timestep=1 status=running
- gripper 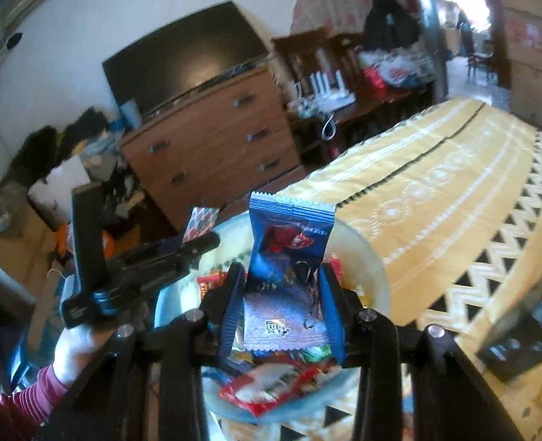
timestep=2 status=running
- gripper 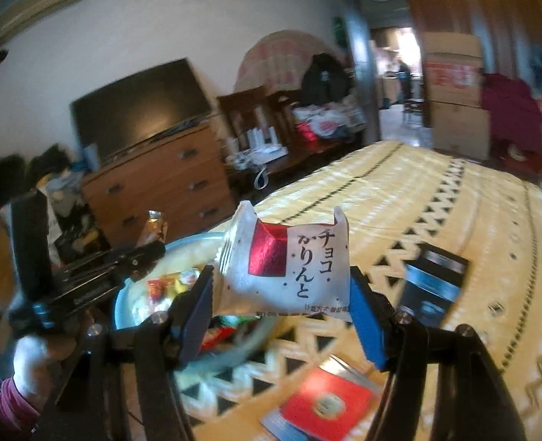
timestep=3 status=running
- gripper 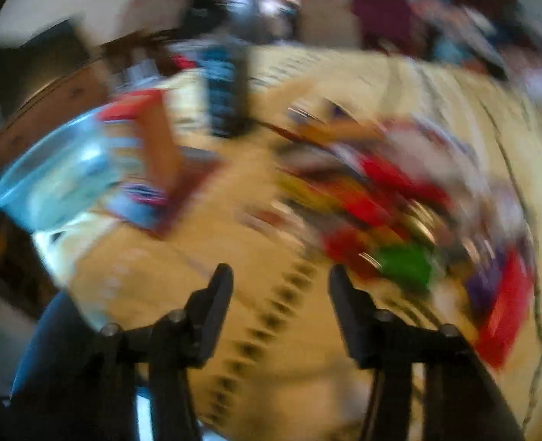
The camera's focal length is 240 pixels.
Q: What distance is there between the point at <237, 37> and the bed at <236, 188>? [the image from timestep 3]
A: Roughly 2294 millimeters.
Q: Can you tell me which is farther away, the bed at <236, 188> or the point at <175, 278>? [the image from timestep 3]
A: The more distant is the bed at <236, 188>.
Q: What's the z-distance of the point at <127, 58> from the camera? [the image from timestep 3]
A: Around 1241 millimeters.
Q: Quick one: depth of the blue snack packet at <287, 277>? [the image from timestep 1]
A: Looks like 102 millimeters.
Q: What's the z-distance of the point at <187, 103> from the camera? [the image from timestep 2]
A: Depth: 1273 millimeters.
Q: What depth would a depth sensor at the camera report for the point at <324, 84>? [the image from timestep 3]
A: Maybe 593 millimeters.
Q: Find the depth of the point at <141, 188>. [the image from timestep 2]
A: It's 1081 millimeters away.
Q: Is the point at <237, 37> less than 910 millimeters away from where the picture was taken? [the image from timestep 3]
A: no
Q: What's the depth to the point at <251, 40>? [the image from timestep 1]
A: The depth is 1021 millimeters.
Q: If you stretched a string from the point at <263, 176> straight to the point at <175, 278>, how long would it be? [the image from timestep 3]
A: Straight line: 187 millimeters.
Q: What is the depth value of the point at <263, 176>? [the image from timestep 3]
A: About 338 millimeters.
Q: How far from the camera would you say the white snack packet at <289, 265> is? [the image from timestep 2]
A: I'd say 112 millimeters.
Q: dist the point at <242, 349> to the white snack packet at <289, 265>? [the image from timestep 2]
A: 272 millimeters
